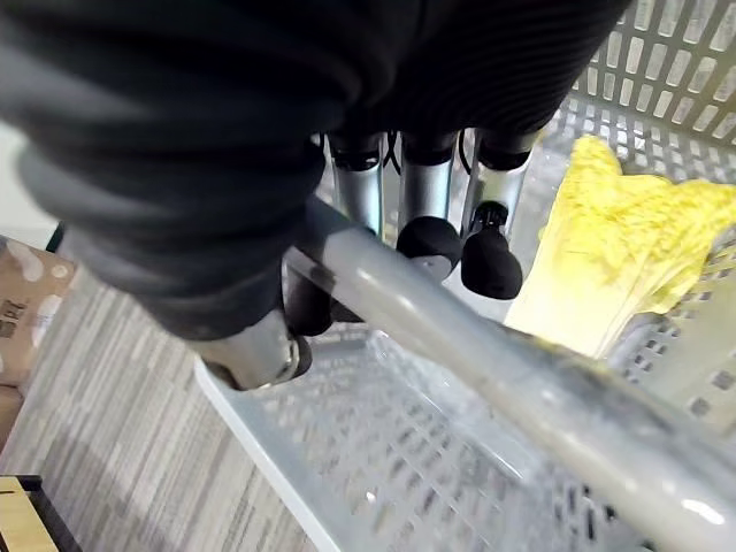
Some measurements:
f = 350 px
Seen from the camera, point column 639, row 404 lies at a depth of 0.061 m.
Seen from the camera, the grey handle bar seen at column 505, row 368 lies at a depth of 0.067 m.
Seen from the camera, point column 510, row 169 lies at a depth of 0.119 m.
Seen from the camera, point column 491, row 170 lies at a depth of 0.121 m.
Seen from the camera, point column 637, row 383 lies at a depth of 0.247 m.
